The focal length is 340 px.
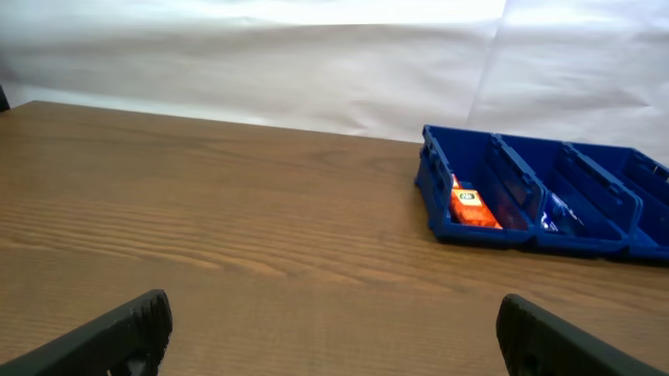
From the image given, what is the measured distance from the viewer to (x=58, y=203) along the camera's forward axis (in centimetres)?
38.1

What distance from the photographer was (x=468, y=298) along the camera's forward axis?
12.54 inches

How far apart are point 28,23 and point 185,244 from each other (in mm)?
533

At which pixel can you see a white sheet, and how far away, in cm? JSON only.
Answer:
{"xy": [261, 63], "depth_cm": 55.8}

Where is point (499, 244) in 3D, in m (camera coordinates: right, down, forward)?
(0.195, 0.064, 0.383)

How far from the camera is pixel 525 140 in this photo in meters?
0.47

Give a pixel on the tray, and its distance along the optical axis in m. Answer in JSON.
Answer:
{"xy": [471, 235], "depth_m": 0.364}

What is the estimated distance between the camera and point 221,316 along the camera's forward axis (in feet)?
0.91

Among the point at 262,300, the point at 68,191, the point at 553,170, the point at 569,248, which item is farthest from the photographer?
the point at 553,170

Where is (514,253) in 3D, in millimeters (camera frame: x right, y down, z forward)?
(212, 73, 380)

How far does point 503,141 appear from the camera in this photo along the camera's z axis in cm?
43.3

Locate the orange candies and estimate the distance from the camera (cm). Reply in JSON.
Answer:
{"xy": [473, 207], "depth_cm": 38.7}

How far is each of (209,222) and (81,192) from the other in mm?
167

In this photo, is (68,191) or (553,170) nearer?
(68,191)

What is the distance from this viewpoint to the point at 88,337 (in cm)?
7.1

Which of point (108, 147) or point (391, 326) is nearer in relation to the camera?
point (391, 326)

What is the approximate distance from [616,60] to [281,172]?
53.6 cm

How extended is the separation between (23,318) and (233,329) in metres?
0.16

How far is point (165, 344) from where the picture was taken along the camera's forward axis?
10.0 cm

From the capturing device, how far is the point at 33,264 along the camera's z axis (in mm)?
304
